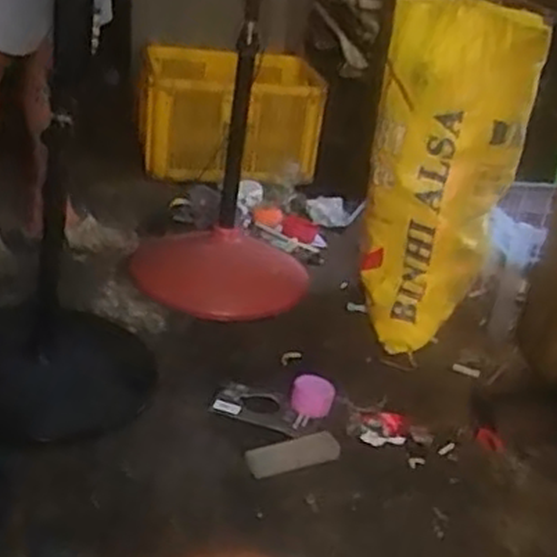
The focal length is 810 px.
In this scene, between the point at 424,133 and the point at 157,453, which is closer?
the point at 157,453

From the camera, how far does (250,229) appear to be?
1974 millimetres

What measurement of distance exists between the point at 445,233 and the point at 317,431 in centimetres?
48.4

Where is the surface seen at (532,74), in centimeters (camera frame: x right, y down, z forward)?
(45.7, -36.6, 148.3)

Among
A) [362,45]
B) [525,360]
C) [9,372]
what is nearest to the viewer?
[9,372]

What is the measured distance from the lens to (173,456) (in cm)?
125.6

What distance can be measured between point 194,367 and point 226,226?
0.438 metres

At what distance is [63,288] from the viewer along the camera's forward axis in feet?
5.451

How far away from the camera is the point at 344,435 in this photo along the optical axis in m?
1.343

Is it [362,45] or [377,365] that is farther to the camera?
[362,45]

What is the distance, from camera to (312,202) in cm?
212.9

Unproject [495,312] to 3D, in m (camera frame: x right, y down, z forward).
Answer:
(0.478, 0.076, 1.785)

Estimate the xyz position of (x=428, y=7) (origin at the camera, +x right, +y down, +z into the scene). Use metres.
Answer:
(0.279, -0.502, 1.537)

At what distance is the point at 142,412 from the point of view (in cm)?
132.4

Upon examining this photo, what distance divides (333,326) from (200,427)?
46.0 centimetres

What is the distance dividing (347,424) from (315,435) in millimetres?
64

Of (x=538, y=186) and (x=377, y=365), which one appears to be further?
(x=538, y=186)

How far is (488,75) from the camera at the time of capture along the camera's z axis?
1459mm

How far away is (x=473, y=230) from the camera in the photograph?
1580 millimetres

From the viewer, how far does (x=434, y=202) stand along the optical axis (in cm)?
152.4

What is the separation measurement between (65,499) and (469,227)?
2.941 ft

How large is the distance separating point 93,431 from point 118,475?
0.089 meters

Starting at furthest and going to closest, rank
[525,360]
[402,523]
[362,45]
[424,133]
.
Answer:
[362,45], [525,360], [424,133], [402,523]
